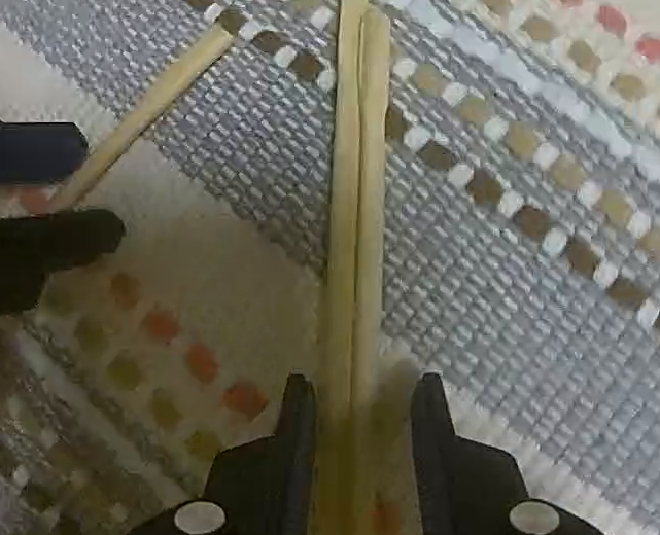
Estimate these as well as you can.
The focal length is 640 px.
Input: What's the depth of the surface at x=254, y=113 in this frame (cm)? Leave out the unit.
Output: 14.8
Input: What depth does the camera see the surface at x=384, y=319 at (cm)? Leave out the unit.
Output: 13.4
Input: Range to the surface at x=102, y=4 (cm)? Leave out the unit.
Output: 16.3
Input: Which one is more distant from the lens: the surface at x=134, y=58 or the surface at x=373, y=215?
Output: surface at x=134, y=58
Input: Estimate depth: the surface at x=183, y=200. Give it in cm. Leave out the unit.
Output: 14.7
Input: What distance separates the surface at x=201, y=291 from the camera (cm)? Leave out the unit.
Output: 14.2
Input: Tell me how far it is between the surface at x=183, y=200 and the surface at x=134, y=58. Give it in cm. Leave out the unit.
Output: 4.5
